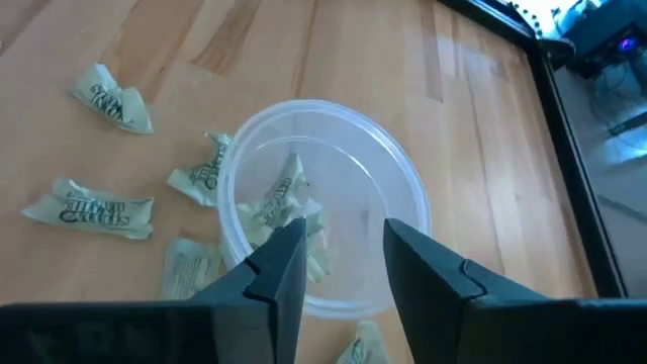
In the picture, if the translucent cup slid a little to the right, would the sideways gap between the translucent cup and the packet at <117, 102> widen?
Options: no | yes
yes
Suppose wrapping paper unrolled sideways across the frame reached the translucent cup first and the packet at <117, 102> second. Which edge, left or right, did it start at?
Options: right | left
right
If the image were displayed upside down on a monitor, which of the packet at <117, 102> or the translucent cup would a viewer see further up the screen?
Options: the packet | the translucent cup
the translucent cup
